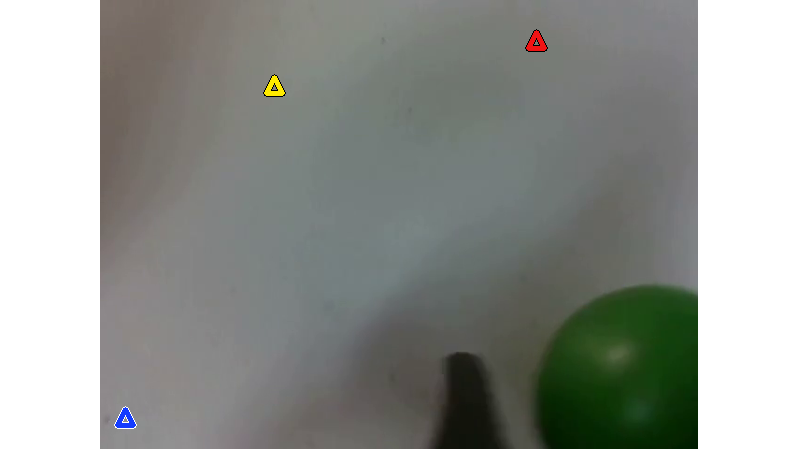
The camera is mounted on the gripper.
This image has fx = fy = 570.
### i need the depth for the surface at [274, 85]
Close to 5.3 inches.

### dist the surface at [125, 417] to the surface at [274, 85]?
About 3.1 inches.

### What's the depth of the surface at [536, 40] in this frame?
Its depth is about 5.6 inches.

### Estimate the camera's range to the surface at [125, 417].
Roughly 4.7 inches from the viewpoint.

